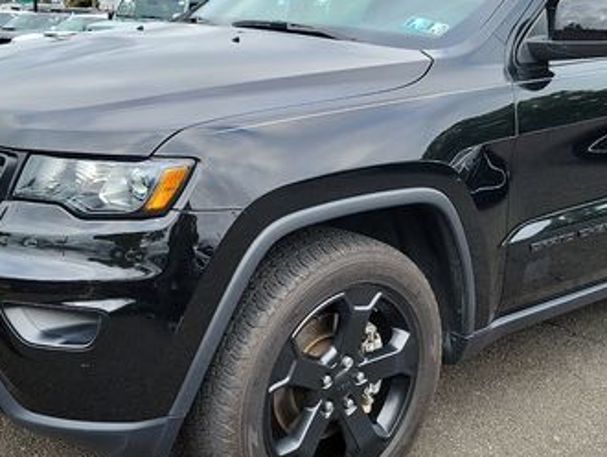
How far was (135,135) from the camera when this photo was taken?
2.09 m

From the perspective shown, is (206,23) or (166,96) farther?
(206,23)

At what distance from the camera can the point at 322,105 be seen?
7.62 ft

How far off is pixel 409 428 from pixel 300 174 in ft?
2.91

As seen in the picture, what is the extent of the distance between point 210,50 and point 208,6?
1.17 m

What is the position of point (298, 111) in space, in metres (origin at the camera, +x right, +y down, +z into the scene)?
(-0.01, -0.30, 2.28)

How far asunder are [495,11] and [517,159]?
48cm

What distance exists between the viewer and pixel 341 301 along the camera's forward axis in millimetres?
2404

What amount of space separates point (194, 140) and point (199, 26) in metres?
1.32

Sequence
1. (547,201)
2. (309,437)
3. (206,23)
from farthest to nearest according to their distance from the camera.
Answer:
(206,23) → (547,201) → (309,437)

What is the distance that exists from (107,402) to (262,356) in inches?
14.9

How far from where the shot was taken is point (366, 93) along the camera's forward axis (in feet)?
7.94

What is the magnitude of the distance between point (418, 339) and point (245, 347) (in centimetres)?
60

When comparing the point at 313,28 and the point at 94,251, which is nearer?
the point at 94,251

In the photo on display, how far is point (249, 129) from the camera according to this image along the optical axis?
217 cm

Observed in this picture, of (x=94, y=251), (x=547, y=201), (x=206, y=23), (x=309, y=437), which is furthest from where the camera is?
(x=206, y=23)

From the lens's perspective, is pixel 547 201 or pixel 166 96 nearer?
pixel 166 96

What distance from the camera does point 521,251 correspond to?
2.81 m

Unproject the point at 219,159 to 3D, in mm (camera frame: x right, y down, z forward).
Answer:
(-196, -163, 2119)

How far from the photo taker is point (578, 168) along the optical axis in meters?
2.92

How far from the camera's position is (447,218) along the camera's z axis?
256 centimetres

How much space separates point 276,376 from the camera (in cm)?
232

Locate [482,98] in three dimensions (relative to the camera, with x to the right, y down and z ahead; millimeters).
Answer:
(528, -381, 2622)
